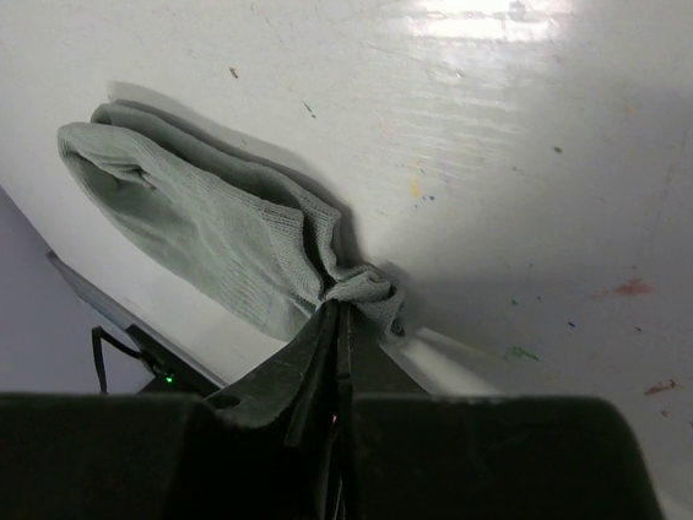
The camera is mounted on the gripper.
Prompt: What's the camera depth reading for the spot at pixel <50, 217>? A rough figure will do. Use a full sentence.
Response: The distance from the camera to the spot at pixel <50, 217> is 442mm.

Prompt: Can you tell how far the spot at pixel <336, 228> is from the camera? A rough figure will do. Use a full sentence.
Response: In this image, the depth of the spot at pixel <336, 228> is roughly 134mm.

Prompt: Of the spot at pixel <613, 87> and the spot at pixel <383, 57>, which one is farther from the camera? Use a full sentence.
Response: Between the spot at pixel <383, 57> and the spot at pixel <613, 87>, the greater distance from the camera belongs to the spot at pixel <383, 57>.

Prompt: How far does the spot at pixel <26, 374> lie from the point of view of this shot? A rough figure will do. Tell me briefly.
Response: The spot at pixel <26, 374> is at a depth of 660mm.

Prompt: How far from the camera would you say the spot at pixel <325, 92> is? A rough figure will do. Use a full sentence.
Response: Looking through the camera, the spot at pixel <325, 92> is about 106mm away.

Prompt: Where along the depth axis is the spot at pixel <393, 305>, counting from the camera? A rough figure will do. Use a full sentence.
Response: From where the picture was taken, the spot at pixel <393, 305> is about 138mm away.

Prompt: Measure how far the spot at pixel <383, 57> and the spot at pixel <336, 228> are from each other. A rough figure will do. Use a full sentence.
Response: Between the spot at pixel <383, 57> and the spot at pixel <336, 228>, the distance is 54mm.

